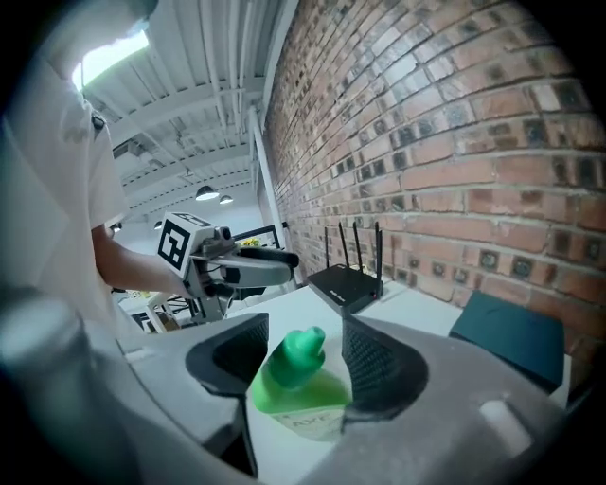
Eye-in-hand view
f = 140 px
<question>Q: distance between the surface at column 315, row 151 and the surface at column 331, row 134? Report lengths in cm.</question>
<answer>17.9 cm</answer>
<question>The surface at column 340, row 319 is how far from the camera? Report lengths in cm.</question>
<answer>36.4 cm</answer>
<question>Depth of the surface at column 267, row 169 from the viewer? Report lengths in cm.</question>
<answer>150.5 cm</answer>
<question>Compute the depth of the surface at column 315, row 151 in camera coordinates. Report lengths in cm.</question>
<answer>71.4 cm</answer>
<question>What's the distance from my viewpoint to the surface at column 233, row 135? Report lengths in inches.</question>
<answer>93.7 in</answer>
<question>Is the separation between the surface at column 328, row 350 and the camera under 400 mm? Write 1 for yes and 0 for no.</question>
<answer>1</answer>
